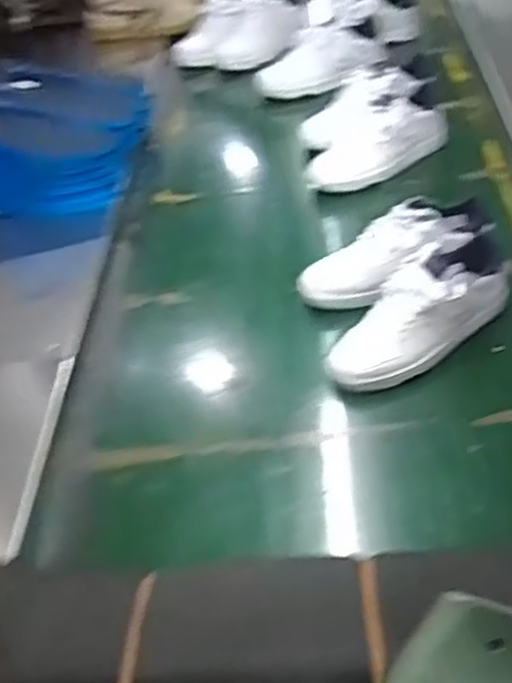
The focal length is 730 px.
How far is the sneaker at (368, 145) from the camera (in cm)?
139.6
